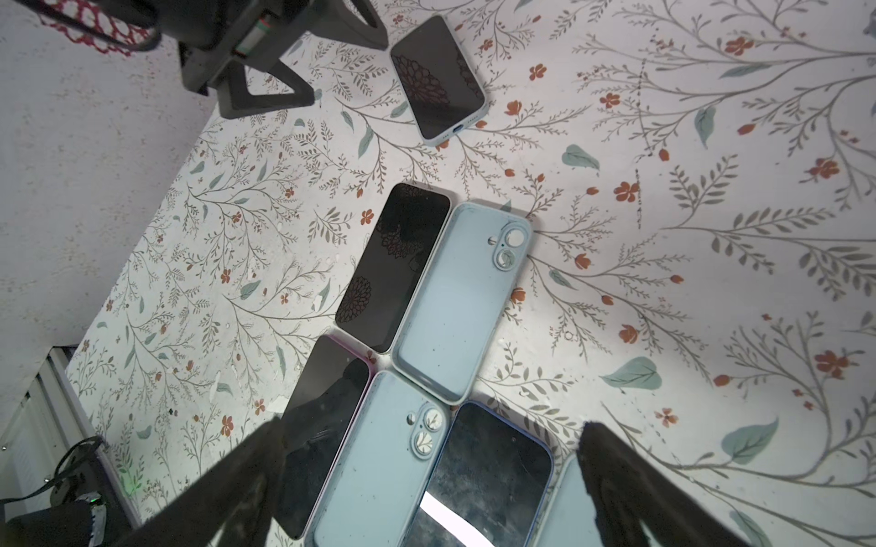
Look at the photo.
Prompt: If this image were a map with north pointing down, which of the black-screened phone at (x=336, y=374) or the dark phone at (x=409, y=224) would lie further north?
(A) the black-screened phone
(B) the dark phone
Response: (A)

Prompt: Reading the picture upward from its lower edge, which comes last, the black-screened phone at (x=336, y=374) or the dark phone at (x=409, y=224)?
(A) the black-screened phone
(B) the dark phone
Response: (B)

